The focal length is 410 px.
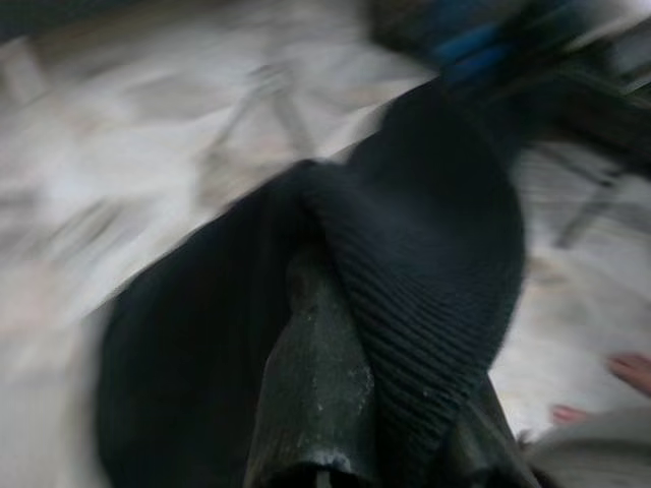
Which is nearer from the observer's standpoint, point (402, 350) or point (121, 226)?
point (402, 350)

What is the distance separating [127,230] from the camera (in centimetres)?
94.9

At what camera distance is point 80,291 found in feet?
2.801

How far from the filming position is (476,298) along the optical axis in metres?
0.066

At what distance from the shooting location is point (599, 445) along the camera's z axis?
0.309m

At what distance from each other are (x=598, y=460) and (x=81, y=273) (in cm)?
93.2

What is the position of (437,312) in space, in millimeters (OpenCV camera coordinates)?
(16, 10, 61)

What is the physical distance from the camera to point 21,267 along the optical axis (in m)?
0.867

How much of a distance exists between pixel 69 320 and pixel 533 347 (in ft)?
3.203

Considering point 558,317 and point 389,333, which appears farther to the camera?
point 558,317

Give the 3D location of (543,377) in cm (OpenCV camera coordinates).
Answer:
(45.7, 27.4, 85.8)

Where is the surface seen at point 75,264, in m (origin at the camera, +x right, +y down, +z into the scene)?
(-0.547, 0.037, 0.886)

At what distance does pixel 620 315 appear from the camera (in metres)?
0.976

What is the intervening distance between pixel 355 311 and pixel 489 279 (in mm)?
28

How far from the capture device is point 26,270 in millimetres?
866

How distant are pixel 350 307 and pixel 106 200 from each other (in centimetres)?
108.3

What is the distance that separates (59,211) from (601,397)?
1274mm

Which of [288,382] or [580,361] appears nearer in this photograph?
[288,382]

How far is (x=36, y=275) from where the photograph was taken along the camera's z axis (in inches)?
33.96

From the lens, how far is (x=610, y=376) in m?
0.882

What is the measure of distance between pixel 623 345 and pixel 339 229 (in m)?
1.117
